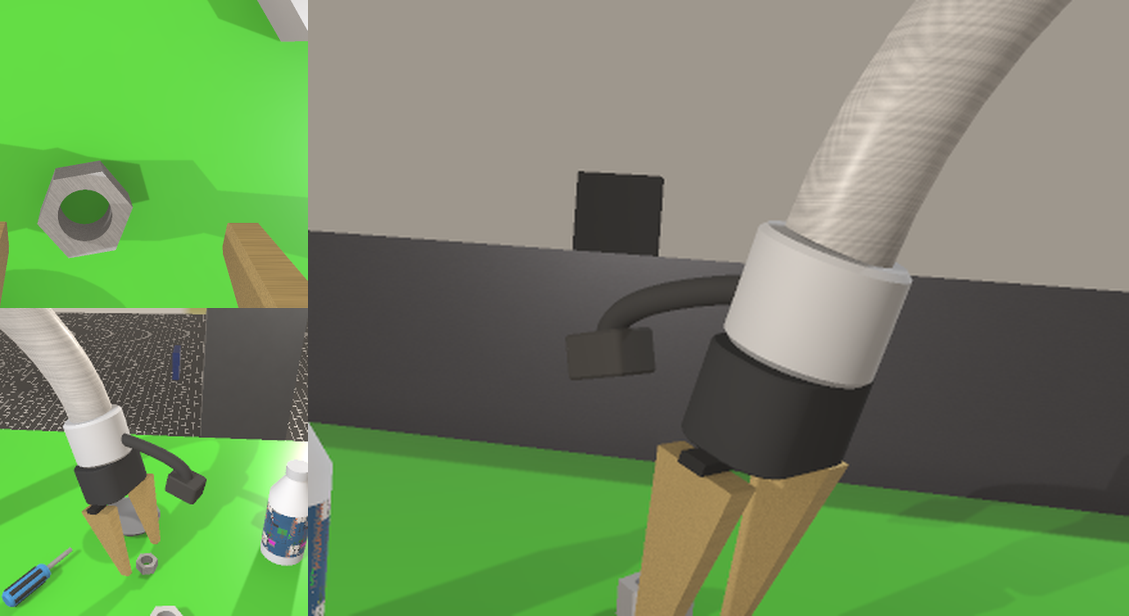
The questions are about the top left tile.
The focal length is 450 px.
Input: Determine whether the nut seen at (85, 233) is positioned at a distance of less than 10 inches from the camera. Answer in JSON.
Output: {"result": true}
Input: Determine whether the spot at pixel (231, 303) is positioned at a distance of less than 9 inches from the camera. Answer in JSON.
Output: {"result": true}
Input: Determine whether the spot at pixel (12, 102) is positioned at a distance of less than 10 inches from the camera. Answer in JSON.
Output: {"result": true}
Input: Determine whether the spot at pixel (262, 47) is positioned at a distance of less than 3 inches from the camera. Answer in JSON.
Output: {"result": false}
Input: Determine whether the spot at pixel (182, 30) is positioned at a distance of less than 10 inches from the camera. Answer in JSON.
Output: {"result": true}
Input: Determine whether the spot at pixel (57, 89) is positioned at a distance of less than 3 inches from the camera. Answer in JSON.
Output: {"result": false}
